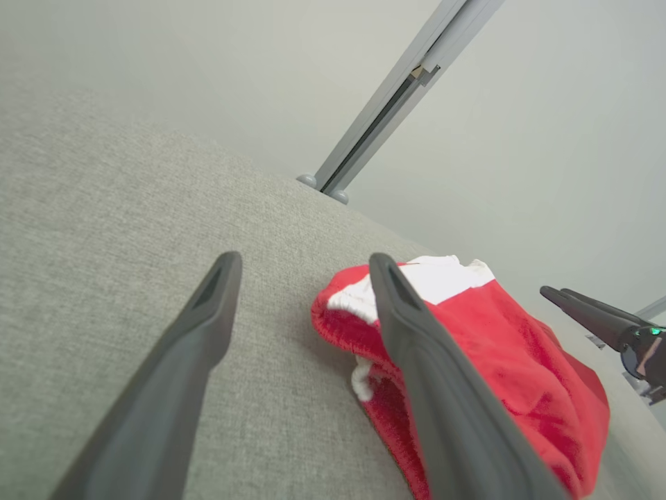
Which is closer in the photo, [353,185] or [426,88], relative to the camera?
[426,88]

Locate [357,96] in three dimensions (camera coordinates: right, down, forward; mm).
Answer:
(39, -242, 527)

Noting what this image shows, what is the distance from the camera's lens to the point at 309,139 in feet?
1.854

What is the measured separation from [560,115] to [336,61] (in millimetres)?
405

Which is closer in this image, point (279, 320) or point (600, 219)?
point (279, 320)

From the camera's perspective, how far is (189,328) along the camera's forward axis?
0.249 feet

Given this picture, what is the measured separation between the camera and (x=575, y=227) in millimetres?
767

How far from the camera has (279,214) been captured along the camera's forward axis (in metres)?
0.240

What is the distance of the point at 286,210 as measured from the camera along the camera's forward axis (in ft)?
0.823

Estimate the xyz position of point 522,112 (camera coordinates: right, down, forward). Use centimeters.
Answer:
(32.4, -23.4, 57.8)

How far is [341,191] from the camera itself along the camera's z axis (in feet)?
2.120

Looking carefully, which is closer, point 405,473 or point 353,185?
point 405,473

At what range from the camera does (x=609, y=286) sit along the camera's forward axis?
91.3 cm

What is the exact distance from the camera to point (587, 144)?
2.071 ft

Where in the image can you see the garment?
(499, 347)

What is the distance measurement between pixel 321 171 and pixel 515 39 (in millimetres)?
359

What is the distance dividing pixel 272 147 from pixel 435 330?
53.9cm

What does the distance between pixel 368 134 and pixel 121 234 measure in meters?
0.503
